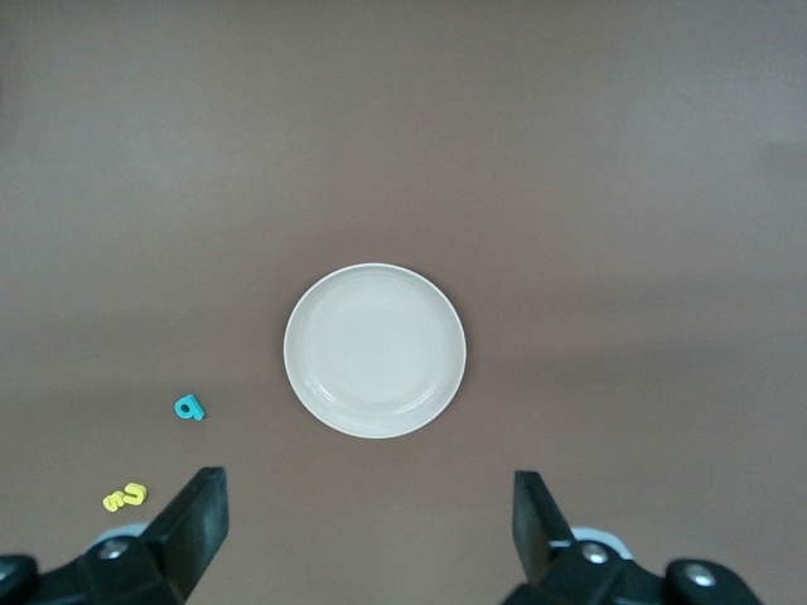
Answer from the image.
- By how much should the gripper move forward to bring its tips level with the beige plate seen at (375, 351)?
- ~38.6cm
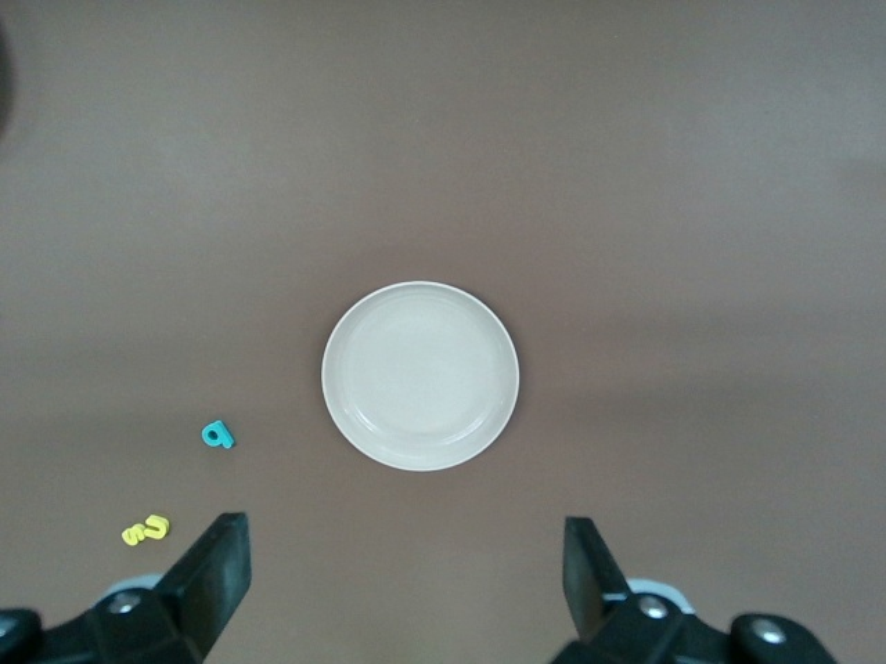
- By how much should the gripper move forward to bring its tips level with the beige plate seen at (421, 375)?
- ~39.5cm
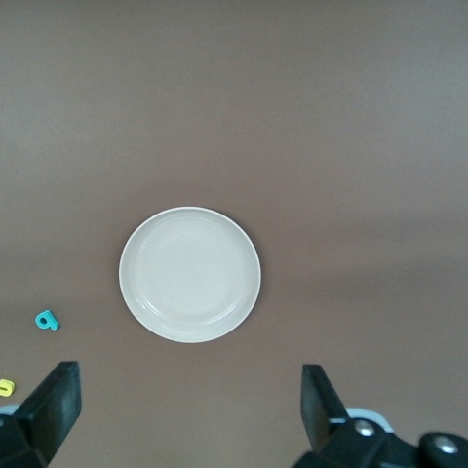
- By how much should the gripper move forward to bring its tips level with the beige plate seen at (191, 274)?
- ~38.3cm
